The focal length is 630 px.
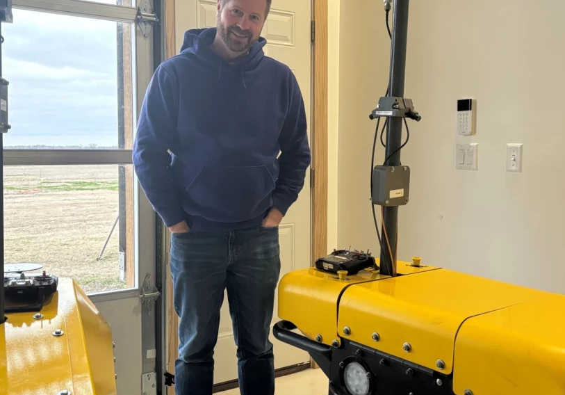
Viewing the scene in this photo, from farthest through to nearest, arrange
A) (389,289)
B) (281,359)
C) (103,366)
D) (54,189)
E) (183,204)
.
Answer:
(281,359), (54,189), (183,204), (389,289), (103,366)

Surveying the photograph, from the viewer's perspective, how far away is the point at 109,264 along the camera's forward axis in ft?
8.87

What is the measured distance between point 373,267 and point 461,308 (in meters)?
0.44

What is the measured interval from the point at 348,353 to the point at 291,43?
6.25 ft

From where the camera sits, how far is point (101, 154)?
261 centimetres

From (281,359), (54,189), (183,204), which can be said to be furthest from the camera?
(281,359)

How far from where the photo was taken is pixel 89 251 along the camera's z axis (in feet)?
8.77

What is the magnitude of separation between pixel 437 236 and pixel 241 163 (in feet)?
3.72

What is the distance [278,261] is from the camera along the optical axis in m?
2.20

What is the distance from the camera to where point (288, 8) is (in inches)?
123

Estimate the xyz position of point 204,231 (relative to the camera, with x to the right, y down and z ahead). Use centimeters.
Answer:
(-25, 11, 205)

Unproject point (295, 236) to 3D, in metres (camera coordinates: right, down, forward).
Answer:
(0.06, 0.20, 3.23)

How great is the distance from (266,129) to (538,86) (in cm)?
107

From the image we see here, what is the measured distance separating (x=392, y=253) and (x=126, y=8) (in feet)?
5.15

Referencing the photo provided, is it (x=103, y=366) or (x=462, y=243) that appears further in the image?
(x=462, y=243)

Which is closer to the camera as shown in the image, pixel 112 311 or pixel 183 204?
pixel 183 204

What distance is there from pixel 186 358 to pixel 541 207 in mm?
1418

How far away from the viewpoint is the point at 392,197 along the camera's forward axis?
1780mm

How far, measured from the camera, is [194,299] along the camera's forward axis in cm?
205

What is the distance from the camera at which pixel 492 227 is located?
8.32 ft

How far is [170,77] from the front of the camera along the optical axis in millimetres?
2033

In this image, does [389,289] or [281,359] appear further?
[281,359]

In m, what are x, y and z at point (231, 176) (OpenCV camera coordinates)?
(-0.17, -0.07, 2.02)
